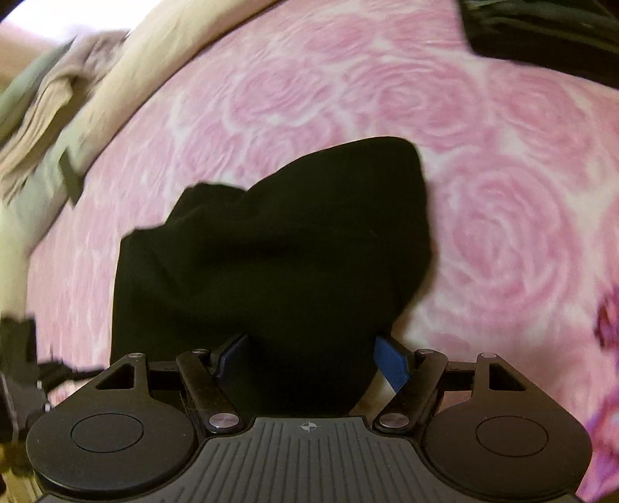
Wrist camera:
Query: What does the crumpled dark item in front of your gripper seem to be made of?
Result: It seems to be made of soft fabric.
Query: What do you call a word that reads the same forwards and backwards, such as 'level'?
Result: It is called a palindrome.
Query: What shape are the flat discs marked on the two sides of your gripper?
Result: Round
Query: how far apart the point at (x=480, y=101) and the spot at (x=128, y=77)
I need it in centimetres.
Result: about 69.9 cm
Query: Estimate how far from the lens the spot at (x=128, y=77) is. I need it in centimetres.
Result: about 45.6 cm
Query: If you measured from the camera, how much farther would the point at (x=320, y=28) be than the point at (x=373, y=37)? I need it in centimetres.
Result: about 4.4 cm
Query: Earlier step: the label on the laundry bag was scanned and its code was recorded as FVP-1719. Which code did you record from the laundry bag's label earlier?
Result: FVP-1719
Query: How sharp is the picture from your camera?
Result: Rather soft and slightly blurry
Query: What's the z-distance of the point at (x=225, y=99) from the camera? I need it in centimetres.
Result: about 31.8 cm
